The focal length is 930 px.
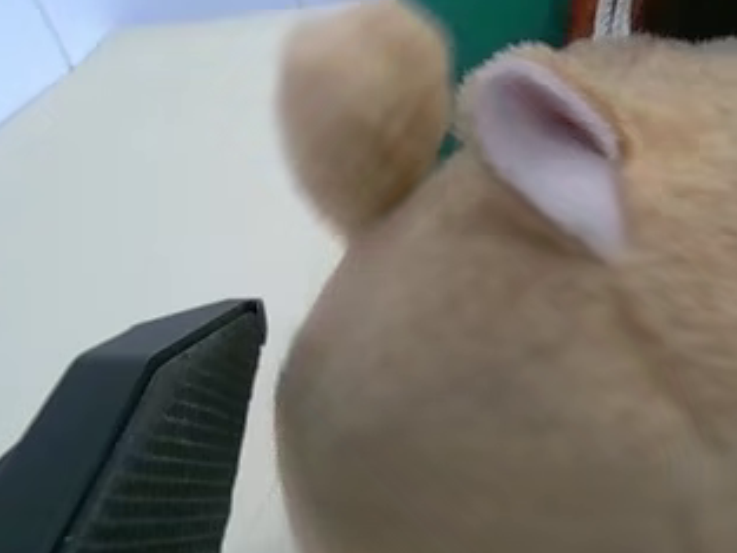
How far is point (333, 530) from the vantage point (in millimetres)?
97

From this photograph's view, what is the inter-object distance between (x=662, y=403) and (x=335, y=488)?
0.034 m

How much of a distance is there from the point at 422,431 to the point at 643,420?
20 millimetres

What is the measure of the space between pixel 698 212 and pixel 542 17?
71 mm

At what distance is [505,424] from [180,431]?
0.029 meters

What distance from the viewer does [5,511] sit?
0.068 metres

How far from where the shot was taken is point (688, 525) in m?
0.079

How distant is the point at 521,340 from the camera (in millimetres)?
84

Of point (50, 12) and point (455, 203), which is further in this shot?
point (50, 12)

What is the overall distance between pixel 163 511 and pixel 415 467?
2.2 cm

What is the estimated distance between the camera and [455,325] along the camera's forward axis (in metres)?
0.087

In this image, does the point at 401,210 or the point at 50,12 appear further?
the point at 50,12

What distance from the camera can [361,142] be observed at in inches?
4.16

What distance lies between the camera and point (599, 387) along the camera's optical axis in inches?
3.17

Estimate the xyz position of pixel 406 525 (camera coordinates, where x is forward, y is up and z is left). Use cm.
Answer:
(8.9, -2.4, -0.4)

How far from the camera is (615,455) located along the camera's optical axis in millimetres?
80

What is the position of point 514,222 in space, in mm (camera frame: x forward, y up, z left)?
(87, 5, -14)

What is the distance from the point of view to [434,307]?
0.292ft

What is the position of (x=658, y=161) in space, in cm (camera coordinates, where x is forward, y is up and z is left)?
(8.4, 1.1, -2.7)

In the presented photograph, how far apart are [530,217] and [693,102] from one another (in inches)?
0.84
